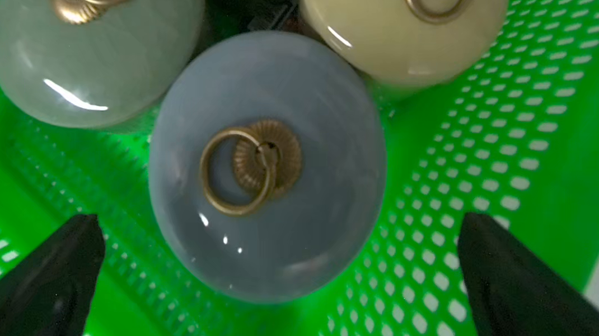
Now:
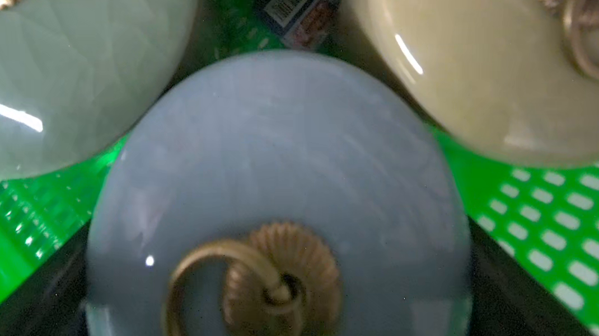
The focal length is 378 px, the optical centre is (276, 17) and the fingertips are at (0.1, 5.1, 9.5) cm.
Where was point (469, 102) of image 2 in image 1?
[363, 46]
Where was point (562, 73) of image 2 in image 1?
[412, 21]
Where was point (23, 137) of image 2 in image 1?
[108, 94]
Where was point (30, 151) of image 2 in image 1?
[112, 102]
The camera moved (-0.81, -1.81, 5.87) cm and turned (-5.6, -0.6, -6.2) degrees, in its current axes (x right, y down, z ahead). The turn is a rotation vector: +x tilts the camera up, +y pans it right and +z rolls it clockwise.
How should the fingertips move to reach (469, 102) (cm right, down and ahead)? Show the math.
Same point in image 1: (363, 46)
Lens distortion: small
Corrected for the turn = (363, 46) rotated by (5.6, 0.6, 6.2) degrees = (365, 19)
Parallax in x = 365 − 469 = -104 px
Pixels from centre = 365 − 276 = 89 px
Depth = (focal length × move right − pixels from centre × move ahead) ÷ parallax = (378 × (-0.81) − 89 × 5.87) ÷ (-104) = (-306.18 − 522.43) ÷ (-104) = -828.61 ÷ (-104) = 8.0 cm
Right of the camera = (x − centre x) × depth ÷ focal length = (469 − 276) × 8.0 ÷ 378 = 4.1 cm
Down from the camera = (y − centre y) × depth ÷ focal length = (102 − 17) × 8.0 ÷ 378 = 1.8 cm
From the fingertips = (right, down, depth) − fingertips = (4.1, 1.8, 8.0) − (0.1, 5.1, 9.5) = (4.0, -3.3, -1.5) cm
Between the fingers? no
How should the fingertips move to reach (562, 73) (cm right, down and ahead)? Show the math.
Same point in image 1: (412, 21)
Lens distortion: small
Corrected for the turn = (412, 21) rotated by (5.6, 0.6, 6.2) degrees = (418, -1)
Parallax in x = 418 − 562 = -144 px
Pixels from centre = 418 − 276 = 142 px
Depth = (focal length × move right − pixels from centre × move ahead) ÷ parallax = (378 × (-0.81) − 142 × 5.87) ÷ (-144) = (-306.18 − 833.54) ÷ (-144) = -1139.72 ÷ (-144) = 7.9 cm
Right of the camera = (x − centre x) × depth ÷ focal length = (562 − 276) × 7.9 ÷ 378 = 6.0 cm
Down from the camera = (y − centre y) × depth ÷ focal length = (73 − 17) × 7.9 ÷ 378 = 1.2 cm
From the fingertips = (right, down, depth) − fingertips = (6.0, 1.2, 7.9) − (0.1, 5.1, 9.5) = (5.9, -3.9, -1.6) cm
Between the fingers? no
